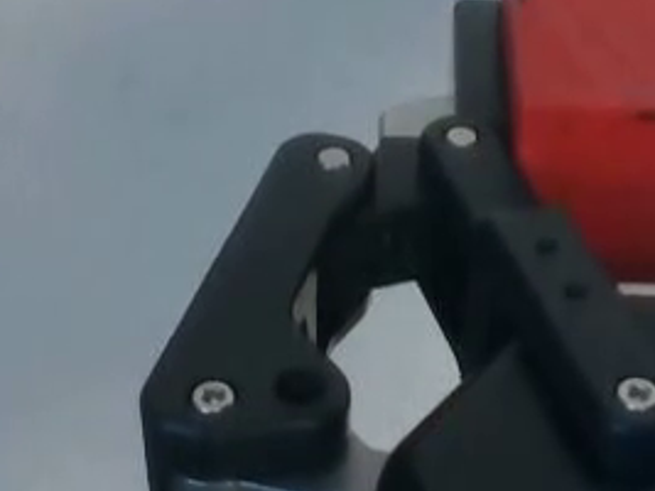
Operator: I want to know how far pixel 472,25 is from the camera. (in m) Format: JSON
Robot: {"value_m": 0.215}
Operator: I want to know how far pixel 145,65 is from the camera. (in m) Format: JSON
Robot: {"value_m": 0.393}
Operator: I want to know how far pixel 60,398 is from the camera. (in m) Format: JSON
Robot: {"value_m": 0.482}
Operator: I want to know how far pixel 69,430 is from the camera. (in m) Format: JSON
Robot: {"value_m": 0.491}
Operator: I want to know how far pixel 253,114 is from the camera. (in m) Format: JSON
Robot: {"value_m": 0.397}
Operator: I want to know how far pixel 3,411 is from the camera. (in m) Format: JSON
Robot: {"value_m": 0.489}
